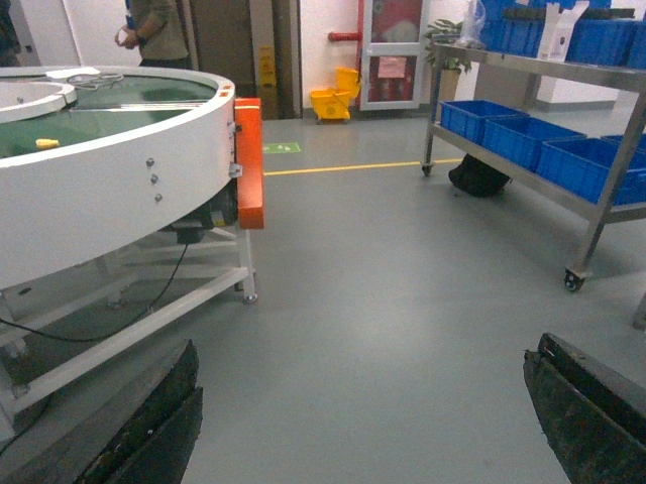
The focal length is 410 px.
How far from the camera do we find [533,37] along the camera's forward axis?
201.3 cm

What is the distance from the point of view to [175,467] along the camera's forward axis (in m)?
0.091

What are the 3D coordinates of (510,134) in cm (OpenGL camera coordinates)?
(93.9, 62.4, -214.0)

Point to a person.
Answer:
(155, 30)

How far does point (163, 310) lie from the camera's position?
1.430m

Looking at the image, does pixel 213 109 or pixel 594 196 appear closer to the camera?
pixel 213 109

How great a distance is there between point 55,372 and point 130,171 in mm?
684

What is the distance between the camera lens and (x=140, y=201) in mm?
949

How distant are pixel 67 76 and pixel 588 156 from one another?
2.473m

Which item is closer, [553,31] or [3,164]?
[3,164]

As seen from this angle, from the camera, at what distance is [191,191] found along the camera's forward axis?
3.586ft

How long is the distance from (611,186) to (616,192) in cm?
3.5

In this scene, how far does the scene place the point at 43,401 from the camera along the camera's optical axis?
129.2 centimetres

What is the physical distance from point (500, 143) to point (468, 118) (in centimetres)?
33.2

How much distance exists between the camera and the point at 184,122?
102.3 cm

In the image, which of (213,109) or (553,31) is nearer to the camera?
(213,109)

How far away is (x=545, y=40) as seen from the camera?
6.266ft

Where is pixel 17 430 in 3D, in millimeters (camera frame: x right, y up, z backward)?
(-933, -529, -1208)
